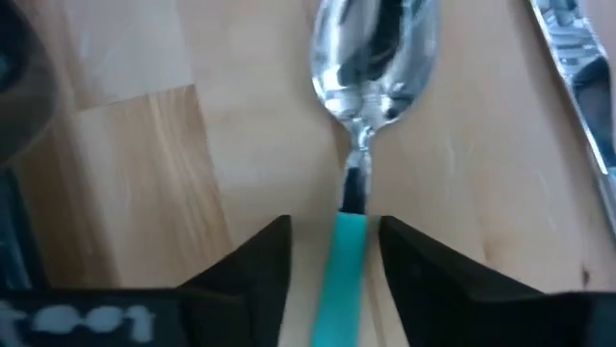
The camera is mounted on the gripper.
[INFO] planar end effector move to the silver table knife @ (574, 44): right: 7.4 centimetres; up: 6.1 centimetres
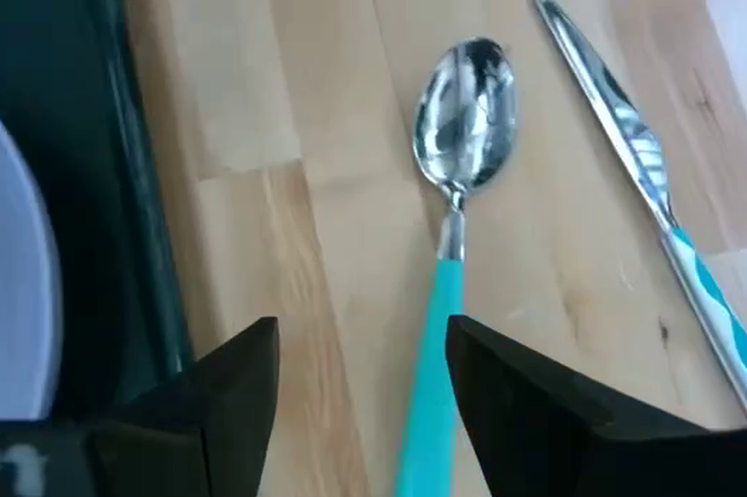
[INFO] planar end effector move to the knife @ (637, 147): right: 10.4 centimetres; up: 3.7 centimetres
